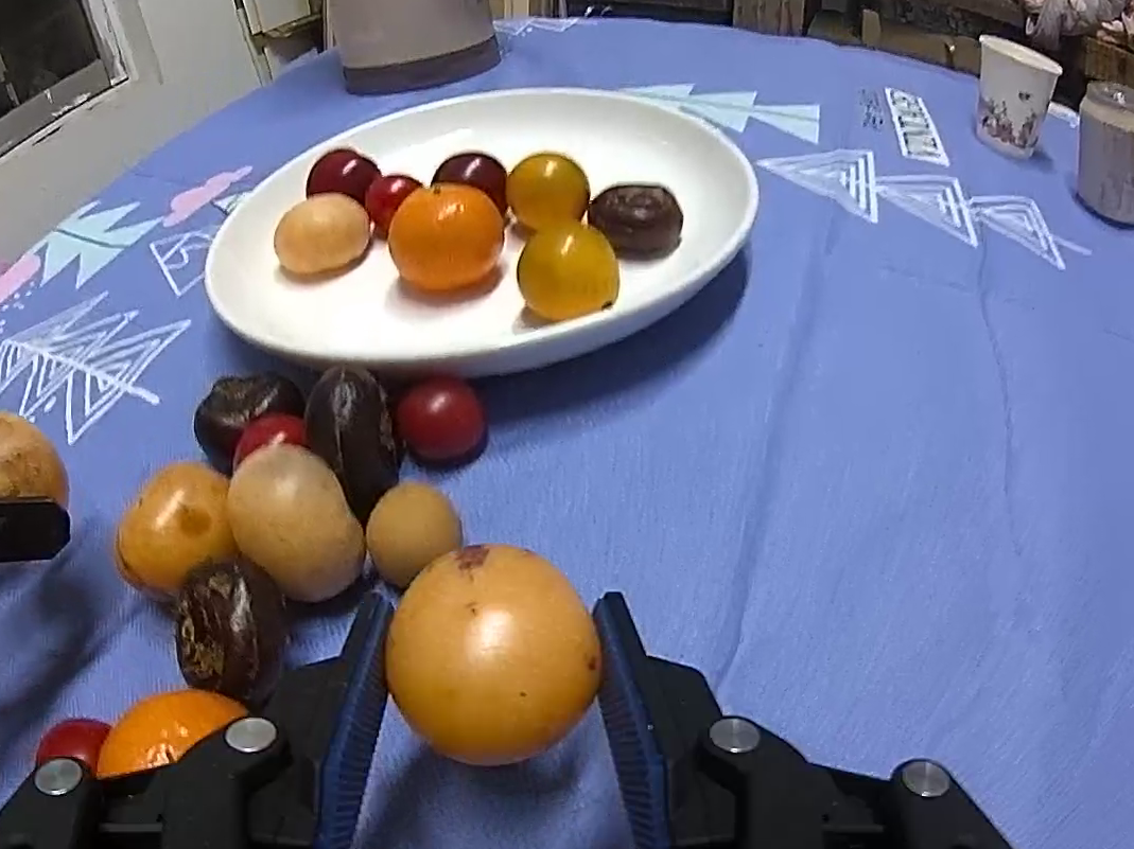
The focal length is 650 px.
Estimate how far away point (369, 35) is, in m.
0.497
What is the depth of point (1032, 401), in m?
0.191
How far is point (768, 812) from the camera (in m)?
0.059
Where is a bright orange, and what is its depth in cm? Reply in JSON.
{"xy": [449, 230], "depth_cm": 24.3}
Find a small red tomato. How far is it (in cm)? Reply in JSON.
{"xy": [443, 426], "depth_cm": 20.3}
